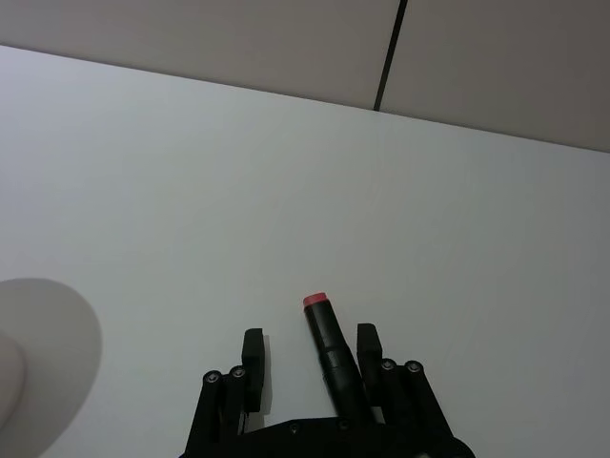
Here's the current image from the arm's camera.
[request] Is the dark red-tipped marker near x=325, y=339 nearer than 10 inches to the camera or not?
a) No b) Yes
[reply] b)
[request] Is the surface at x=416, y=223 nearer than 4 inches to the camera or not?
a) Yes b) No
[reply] b)
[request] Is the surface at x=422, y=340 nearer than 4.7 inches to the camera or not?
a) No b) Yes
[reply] a)
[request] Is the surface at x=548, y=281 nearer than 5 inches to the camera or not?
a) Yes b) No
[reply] b)
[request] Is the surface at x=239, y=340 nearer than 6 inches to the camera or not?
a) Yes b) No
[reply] b)
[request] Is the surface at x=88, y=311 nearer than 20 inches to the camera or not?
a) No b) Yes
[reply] b)
